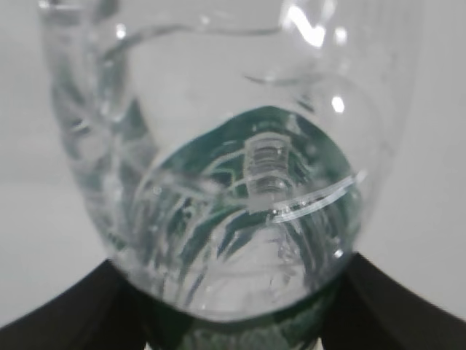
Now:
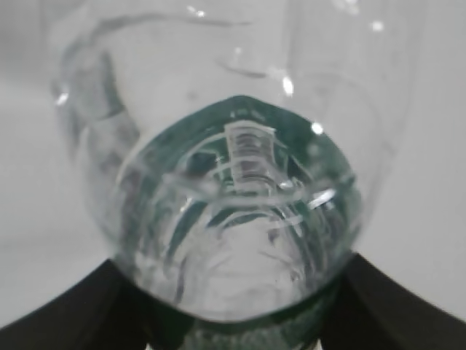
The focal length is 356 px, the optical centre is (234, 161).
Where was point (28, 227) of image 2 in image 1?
out of view
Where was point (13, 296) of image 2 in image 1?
out of view
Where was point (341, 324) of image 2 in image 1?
on the gripper
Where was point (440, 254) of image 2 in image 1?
hidden
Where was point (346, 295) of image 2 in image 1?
on the gripper
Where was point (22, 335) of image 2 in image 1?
on the gripper
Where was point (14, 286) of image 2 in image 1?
out of view
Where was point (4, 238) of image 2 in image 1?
out of view
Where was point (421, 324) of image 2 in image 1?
on the gripper
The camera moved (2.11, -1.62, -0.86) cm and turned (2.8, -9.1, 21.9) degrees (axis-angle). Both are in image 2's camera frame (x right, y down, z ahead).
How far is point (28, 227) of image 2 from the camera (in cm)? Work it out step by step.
Match in image 1: out of view, so can't triangulate
Estimated depth ≈ 24.1 cm
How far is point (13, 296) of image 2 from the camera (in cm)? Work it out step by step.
Match in image 1: out of view, so can't triangulate
Estimated depth ≈ 23.4 cm
